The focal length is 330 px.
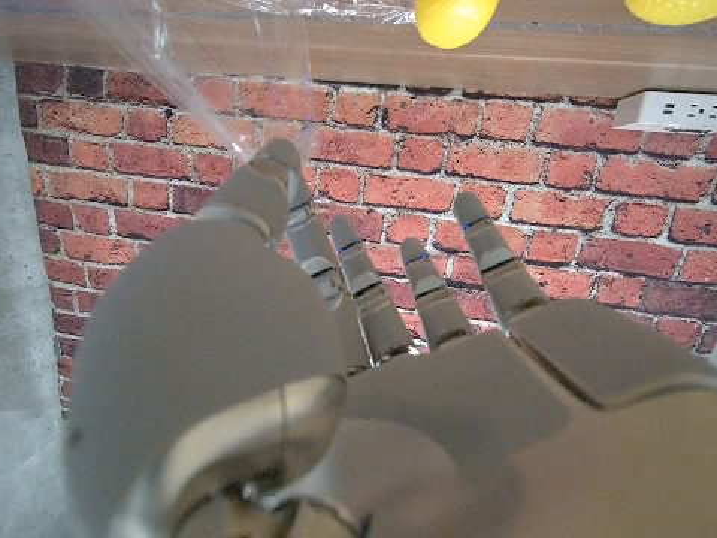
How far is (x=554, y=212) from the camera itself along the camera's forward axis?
0.671 metres

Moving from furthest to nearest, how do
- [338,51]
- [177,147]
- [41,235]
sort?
[41,235]
[177,147]
[338,51]

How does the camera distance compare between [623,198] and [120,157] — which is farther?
[120,157]

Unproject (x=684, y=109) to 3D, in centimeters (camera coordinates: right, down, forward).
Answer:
(50.6, -22.7, 53.3)

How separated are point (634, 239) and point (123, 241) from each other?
1.109 metres

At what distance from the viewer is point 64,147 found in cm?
73.9

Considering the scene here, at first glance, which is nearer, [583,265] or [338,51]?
[338,51]

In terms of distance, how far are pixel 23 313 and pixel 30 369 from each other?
0.155 meters

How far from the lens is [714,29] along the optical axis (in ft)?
1.147

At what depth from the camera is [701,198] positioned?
0.637 m

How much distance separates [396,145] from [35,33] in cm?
62.6

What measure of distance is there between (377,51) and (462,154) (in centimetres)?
26.1

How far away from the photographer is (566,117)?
2.068 ft

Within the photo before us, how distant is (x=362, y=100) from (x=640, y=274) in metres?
0.640

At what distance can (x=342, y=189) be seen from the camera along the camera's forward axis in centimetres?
69.9

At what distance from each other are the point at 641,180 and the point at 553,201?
0.508ft

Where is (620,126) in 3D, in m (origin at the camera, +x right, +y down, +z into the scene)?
(0.451, -0.225, 0.588)

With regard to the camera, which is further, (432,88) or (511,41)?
(432,88)

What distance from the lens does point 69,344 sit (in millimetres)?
894

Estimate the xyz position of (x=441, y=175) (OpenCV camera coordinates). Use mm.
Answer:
(165, -172, 674)

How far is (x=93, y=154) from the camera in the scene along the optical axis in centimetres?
73.7

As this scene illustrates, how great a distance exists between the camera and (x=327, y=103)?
66.6cm

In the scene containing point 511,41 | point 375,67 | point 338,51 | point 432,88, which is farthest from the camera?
point 432,88
